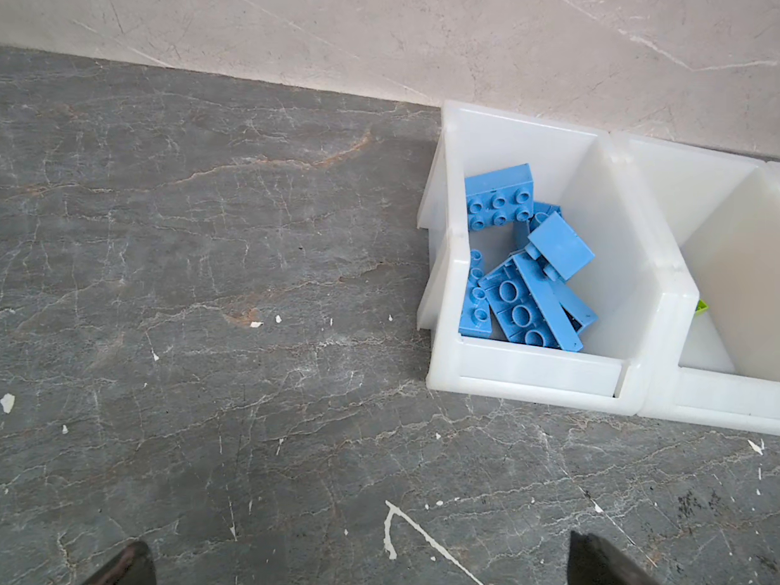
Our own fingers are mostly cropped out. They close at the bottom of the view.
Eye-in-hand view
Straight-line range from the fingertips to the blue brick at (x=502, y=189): 0.26 meters.
